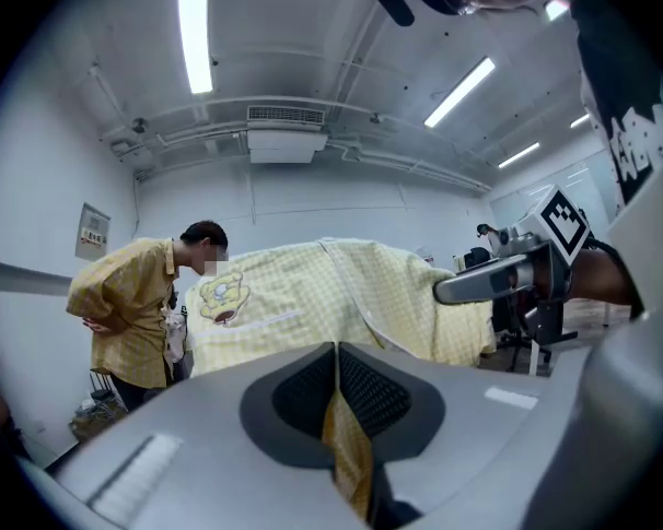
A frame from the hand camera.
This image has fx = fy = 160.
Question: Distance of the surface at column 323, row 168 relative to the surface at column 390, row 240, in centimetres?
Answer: 164.2 centimetres

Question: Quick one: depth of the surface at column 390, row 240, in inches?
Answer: 104.5 inches

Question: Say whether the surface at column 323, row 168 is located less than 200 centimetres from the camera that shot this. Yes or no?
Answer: No

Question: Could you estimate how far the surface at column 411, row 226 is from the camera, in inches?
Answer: 112.3 inches

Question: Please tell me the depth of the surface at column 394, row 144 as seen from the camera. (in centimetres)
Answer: 265.8 centimetres

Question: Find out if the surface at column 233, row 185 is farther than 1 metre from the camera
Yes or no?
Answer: Yes

